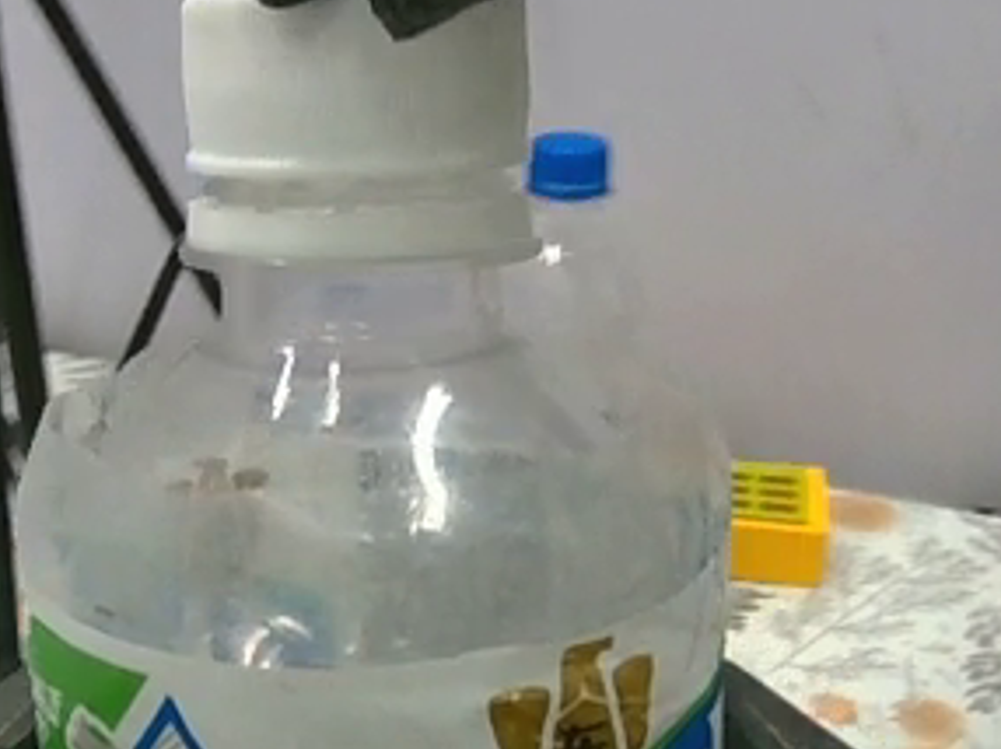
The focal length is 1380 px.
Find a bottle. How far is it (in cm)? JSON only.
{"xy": [379, 607], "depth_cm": 10.2}
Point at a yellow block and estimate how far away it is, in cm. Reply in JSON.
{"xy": [782, 523], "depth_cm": 65.5}
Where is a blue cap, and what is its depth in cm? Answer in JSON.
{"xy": [565, 155], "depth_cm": 48.0}
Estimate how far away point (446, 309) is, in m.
0.114
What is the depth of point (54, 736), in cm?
11.3
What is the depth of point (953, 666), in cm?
60.6
